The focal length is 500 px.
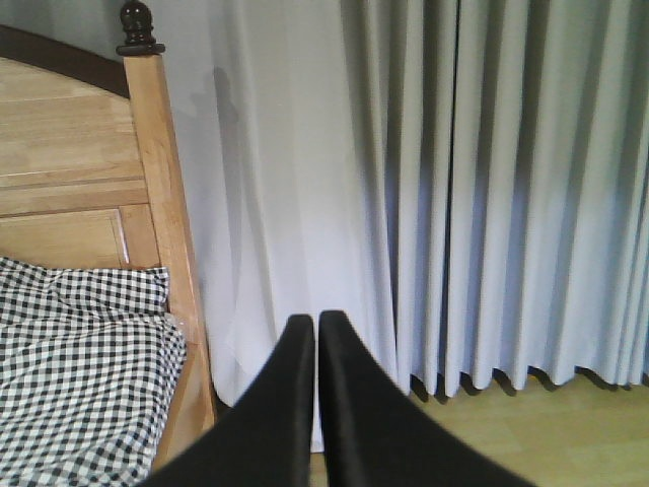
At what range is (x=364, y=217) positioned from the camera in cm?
127.3

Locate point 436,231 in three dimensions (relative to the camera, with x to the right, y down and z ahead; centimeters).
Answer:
(32.0, 2.5, 131.7)

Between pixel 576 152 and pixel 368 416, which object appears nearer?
pixel 368 416

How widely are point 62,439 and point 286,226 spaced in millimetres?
617

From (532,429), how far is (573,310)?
34.6cm

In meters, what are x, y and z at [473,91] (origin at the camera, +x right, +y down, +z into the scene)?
(0.380, -0.312, 1.210)

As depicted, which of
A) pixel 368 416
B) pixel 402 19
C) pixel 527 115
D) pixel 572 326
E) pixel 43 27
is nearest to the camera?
pixel 368 416

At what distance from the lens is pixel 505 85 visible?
1224 mm

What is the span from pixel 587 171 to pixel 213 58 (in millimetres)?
971

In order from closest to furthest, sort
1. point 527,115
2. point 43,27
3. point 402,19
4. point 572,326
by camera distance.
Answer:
point 43,27 → point 402,19 → point 527,115 → point 572,326

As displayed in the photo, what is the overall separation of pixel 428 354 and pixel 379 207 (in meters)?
0.476

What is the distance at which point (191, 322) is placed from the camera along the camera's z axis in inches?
44.28

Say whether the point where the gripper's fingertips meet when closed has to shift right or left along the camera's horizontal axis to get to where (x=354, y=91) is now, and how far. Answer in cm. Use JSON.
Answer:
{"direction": "right", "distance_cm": 9.4}

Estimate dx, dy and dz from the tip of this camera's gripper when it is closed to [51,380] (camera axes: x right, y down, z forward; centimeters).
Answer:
(-42.9, 22.9, 71.0)

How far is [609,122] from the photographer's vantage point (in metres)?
1.280

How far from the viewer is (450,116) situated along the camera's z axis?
1221mm

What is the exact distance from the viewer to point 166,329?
3.362 ft

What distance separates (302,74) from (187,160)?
1.075 feet

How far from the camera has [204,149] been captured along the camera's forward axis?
1.149m

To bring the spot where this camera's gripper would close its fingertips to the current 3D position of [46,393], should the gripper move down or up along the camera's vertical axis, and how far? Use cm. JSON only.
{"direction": "down", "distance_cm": 24.2}

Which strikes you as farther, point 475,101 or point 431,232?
point 431,232

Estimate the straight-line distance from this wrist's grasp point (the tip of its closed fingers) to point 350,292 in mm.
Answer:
1110

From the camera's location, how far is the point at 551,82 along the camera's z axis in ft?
4.020

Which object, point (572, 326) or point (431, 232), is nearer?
point (431, 232)

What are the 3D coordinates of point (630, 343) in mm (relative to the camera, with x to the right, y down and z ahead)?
(899, 345, 1448)

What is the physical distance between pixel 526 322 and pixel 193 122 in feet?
3.445

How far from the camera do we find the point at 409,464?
6.3cm
